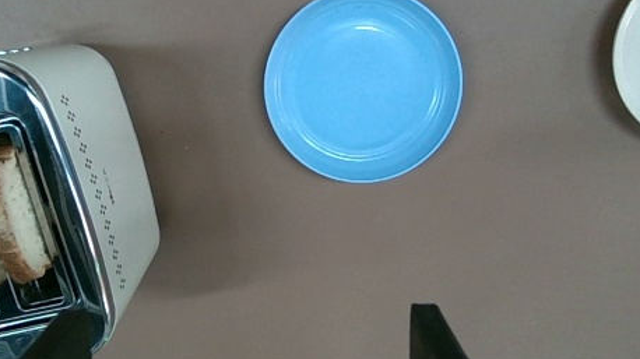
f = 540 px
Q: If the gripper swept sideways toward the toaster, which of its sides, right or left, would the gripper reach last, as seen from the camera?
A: left
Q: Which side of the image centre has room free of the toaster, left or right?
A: right
